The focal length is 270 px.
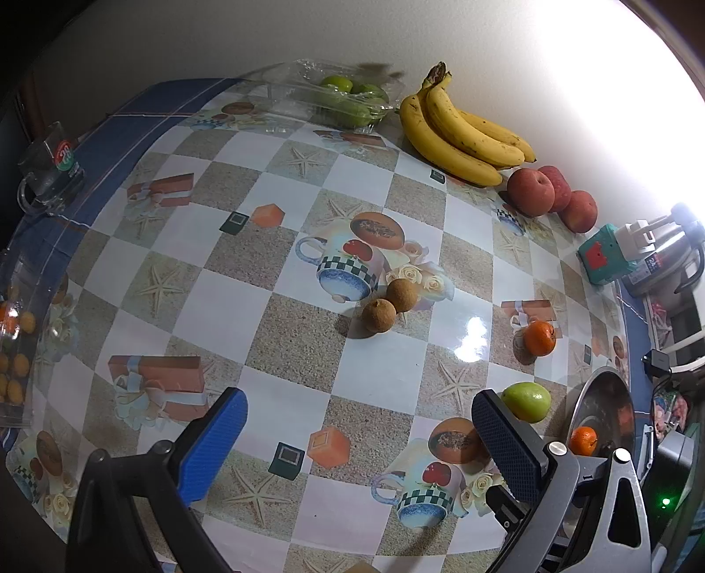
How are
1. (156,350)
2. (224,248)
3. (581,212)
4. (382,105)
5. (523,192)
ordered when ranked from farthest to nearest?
(581,212) > (523,192) > (382,105) > (224,248) > (156,350)

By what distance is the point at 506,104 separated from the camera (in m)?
0.299

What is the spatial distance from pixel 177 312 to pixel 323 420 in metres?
0.143

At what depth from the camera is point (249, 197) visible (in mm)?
236

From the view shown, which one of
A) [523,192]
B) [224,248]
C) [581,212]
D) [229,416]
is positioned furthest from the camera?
[581,212]

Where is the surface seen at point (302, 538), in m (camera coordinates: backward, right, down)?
(-0.144, -0.040, 0.169)

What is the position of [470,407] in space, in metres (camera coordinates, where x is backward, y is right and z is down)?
(-0.210, 0.098, 0.084)

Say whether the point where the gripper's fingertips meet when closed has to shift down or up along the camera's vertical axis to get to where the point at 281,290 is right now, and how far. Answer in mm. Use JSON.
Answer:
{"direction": "up", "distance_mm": 50}

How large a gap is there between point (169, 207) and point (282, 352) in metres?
0.193

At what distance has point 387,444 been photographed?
0.609ft

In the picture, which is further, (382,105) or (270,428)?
(382,105)

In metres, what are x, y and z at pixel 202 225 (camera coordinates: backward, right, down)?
(-0.215, -0.144, -0.079)

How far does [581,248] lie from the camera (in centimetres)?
33.7

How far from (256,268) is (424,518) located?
25.0cm

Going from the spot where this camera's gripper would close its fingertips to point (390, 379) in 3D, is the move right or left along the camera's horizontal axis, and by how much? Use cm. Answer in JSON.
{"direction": "right", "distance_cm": 2.6}

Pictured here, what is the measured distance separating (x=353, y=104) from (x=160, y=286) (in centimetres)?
30.6

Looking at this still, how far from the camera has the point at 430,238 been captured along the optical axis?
0.263m

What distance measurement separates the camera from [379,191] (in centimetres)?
27.0

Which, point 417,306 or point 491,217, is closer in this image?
point 417,306

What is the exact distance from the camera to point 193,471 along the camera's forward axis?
2.38 inches

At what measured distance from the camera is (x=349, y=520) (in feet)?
0.514

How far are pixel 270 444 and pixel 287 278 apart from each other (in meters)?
0.130

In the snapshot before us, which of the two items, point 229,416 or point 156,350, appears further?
point 156,350

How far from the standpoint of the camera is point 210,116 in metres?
0.274

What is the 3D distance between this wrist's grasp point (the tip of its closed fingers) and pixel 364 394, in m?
0.072

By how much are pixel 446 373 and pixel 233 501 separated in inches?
7.82

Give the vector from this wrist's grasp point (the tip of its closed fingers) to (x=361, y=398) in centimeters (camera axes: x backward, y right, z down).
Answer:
(-6.4, 0.3, 3.1)
